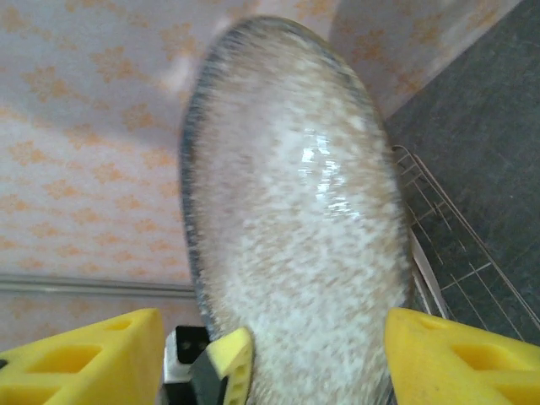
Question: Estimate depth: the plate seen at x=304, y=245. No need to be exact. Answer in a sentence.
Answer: The distance between the lens and the plate seen at x=304, y=245 is 19 centimetres.

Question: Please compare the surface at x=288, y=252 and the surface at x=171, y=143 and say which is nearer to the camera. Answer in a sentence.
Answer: Of the surface at x=171, y=143 and the surface at x=288, y=252, the one nearer the lens is the surface at x=288, y=252.

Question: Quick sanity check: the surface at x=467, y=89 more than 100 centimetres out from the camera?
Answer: No.

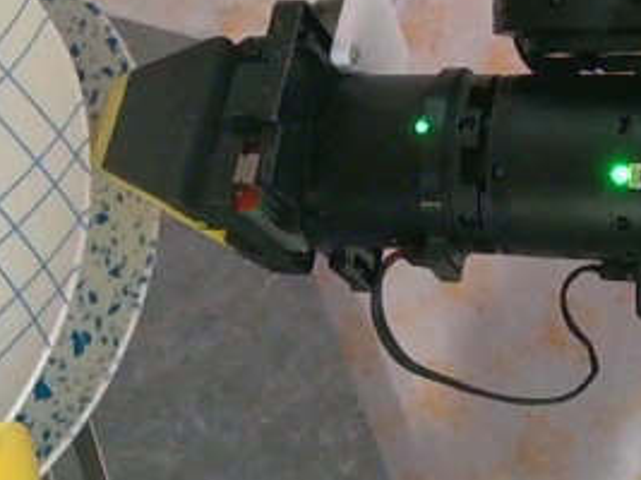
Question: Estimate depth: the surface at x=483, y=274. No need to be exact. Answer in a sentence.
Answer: The distance between the lens and the surface at x=483, y=274 is 76 centimetres.

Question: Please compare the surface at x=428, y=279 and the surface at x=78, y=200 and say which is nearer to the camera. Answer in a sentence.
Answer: Of the surface at x=78, y=200 and the surface at x=428, y=279, the one nearer the lens is the surface at x=78, y=200.

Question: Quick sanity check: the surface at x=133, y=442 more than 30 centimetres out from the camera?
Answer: Yes.

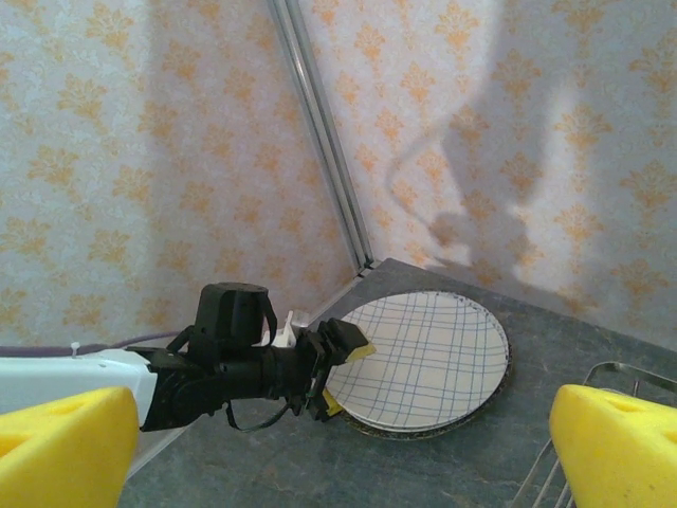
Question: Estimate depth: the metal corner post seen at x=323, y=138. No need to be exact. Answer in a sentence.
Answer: The distance between the lens and the metal corner post seen at x=323, y=138 is 75 centimetres.

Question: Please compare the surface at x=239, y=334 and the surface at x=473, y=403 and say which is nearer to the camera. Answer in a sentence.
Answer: Of the surface at x=473, y=403 and the surface at x=239, y=334, the one nearer the lens is the surface at x=239, y=334.

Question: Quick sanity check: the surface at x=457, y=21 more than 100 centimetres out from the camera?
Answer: No.

